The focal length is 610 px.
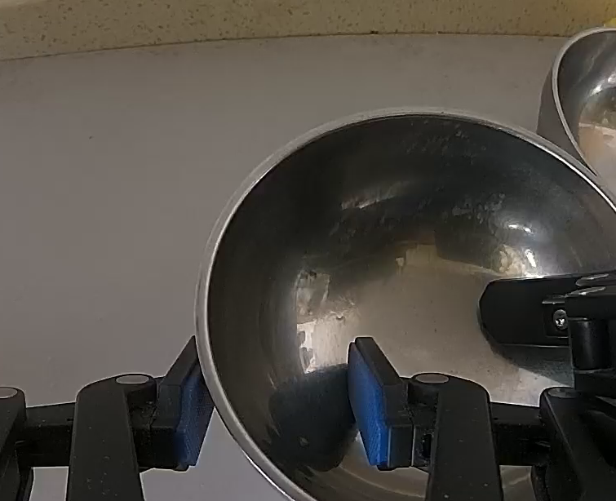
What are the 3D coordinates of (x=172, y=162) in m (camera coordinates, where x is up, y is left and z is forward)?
(0.037, 0.058, 0.256)

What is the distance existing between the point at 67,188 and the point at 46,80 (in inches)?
2.75

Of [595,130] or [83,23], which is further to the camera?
[83,23]

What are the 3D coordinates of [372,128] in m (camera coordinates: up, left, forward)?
(0.030, -0.016, 0.151)

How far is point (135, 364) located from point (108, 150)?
100 millimetres

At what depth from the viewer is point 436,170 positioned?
0.527 ft

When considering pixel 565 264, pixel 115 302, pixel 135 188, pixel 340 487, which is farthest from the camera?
pixel 135 188

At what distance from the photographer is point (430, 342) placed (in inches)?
6.36

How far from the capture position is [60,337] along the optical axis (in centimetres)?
21.5

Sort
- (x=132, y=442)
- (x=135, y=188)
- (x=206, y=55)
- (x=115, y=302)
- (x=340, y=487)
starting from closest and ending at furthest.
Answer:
(x=132, y=442), (x=340, y=487), (x=115, y=302), (x=135, y=188), (x=206, y=55)

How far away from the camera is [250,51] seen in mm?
291

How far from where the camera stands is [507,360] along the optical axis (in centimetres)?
16.1

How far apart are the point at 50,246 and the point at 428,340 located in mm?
157

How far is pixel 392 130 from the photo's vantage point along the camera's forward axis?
0.502 ft

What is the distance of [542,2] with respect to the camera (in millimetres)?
295

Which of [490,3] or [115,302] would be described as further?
[490,3]

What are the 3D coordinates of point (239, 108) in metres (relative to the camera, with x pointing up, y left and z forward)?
(0.064, 0.031, 0.273)

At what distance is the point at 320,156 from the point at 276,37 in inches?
6.75

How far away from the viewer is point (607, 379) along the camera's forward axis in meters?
0.093

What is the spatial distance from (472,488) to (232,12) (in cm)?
26.2

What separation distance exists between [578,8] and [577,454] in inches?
11.73

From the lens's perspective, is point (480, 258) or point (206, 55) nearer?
point (480, 258)

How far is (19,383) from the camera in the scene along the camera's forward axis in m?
0.205
